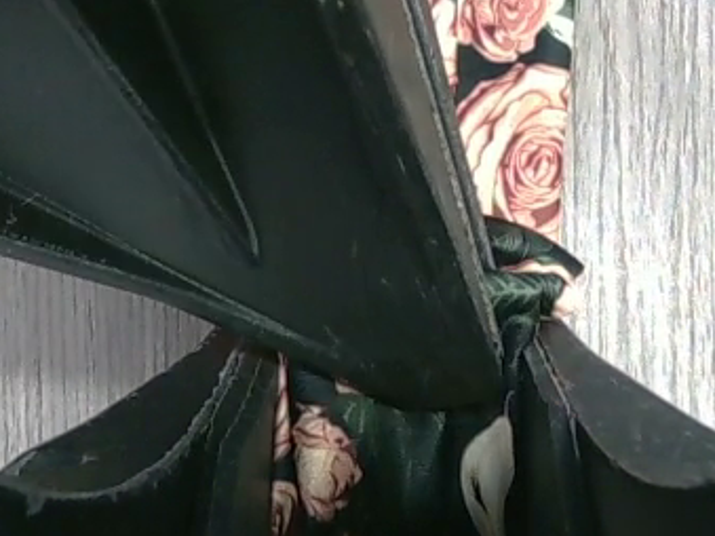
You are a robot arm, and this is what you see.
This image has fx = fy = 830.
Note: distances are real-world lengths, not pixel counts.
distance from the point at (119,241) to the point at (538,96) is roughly 67 mm
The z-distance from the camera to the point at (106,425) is 87 mm.
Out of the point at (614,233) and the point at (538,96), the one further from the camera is the point at (614,233).
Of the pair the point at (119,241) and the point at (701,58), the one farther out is the point at (701,58).
